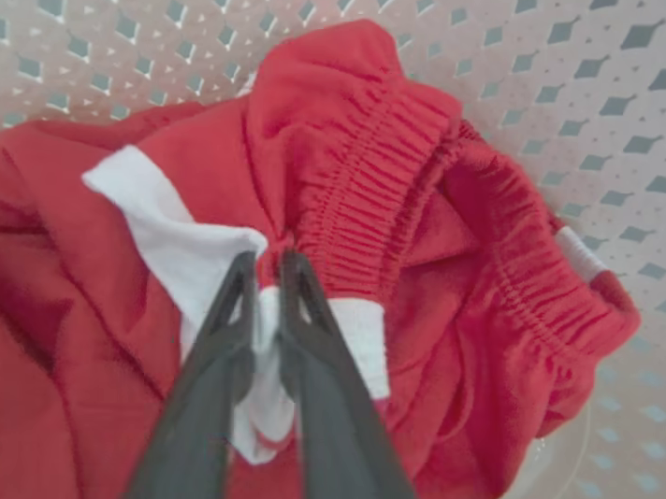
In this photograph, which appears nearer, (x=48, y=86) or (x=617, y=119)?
(x=48, y=86)

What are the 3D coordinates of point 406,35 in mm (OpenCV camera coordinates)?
(26, -75, 162)

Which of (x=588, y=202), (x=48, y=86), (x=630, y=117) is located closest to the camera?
(x=48, y=86)

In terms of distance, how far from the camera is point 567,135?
0.16m

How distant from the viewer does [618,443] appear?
6.39 inches

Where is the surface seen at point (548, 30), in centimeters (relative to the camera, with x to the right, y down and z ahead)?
(6.3, -6.4, 13.9)

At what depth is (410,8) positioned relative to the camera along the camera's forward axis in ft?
0.50

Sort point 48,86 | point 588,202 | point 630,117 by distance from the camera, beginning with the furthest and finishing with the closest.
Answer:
point 588,202
point 630,117
point 48,86

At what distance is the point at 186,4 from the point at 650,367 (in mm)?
182

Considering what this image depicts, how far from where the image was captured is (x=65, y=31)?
0.10 meters

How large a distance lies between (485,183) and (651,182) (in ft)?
0.15

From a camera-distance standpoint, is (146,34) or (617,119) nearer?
(146,34)

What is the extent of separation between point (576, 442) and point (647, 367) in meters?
0.04

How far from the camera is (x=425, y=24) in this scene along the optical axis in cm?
15.7

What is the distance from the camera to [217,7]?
0.411ft

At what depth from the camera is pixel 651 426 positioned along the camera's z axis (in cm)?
15.6

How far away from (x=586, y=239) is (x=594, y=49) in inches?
2.53

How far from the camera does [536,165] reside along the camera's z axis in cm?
17.0

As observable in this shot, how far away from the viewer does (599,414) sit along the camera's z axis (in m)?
0.17

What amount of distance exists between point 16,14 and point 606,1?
5.76 inches

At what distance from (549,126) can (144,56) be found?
0.432 ft

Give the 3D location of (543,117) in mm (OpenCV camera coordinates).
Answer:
(69, -44, 158)
